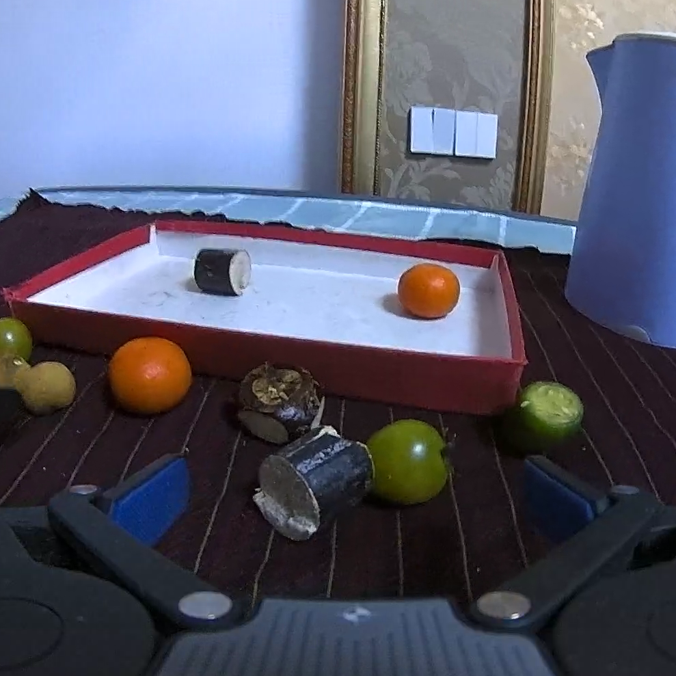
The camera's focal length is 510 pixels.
Which way in the image would the blue kettle need to slide to cover the small green fruit @ <8, 337>, left or right? left
If the cut lime were spun around to face directly toward the blue kettle, which side of the picture would it be facing, right or left? right
The cut lime would fall on which page of a book spread, left or right, if the image is printed mirrored? left
If the camera may only move in a straight line, which of the dark cylindrical chunk or the brown shrivelled fruit @ <278, 398> is the shorter trip to bump? the brown shrivelled fruit
If someone accidentally deleted half the image and the small green fruit @ <8, 337> survived, which half went, left or right? right
Someone behind the camera has a finger on the dark cylindrical chunk. Should I tell them to slide it left or right to reach the smaller orange @ <428, 291>? right
